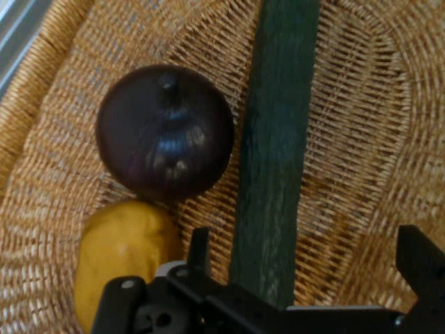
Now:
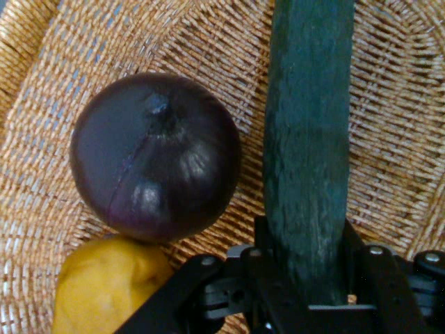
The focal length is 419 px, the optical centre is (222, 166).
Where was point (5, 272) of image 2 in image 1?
[33, 236]
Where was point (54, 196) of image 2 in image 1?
[77, 172]
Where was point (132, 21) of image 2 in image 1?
[145, 28]
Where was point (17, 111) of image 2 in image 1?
[50, 97]
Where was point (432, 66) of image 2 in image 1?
[391, 60]
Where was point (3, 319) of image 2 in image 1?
[31, 276]
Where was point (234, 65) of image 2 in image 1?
[229, 62]
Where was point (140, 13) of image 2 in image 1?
[151, 21]
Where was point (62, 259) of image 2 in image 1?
[82, 226]
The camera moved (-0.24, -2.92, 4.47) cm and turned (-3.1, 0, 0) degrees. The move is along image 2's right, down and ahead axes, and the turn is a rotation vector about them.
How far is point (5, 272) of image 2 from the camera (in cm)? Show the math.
Match in image 1: (33, 236)
Lens distortion: small
Corrected for the turn = (33, 236) rotated by (3.1, 0, 0) degrees = (34, 213)
Disparity in y = 213 - 272 = -59 px
Pixels from centre = 213 - 166 = 47 px
Depth = (focal length * move down - pixels from centre * move ahead) / disparity = (419 * (-2.92) - 47 * 4.47) / (-59) = (-1223.48 - 210.09) / (-59) = -1433.57 / (-59) = 24.3 cm
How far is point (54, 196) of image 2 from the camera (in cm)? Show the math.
Match in image 1: (77, 172)
Lens distortion: small
Corrected for the turn = (77, 172) rotated by (3.1, 0, 0) degrees = (77, 149)
Disparity in y = 149 - 196 = -47 px
Pixels from centre = 149 - 166 = -17 px
Depth = (focal length * move down - pixels from centre * move ahead) / disparity = (419 * (-2.92) - (-17) * 4.47) / (-47) = (-1223.48 - (-75.99)) / (-47) = -1147.49 / (-47) = 24.4 cm
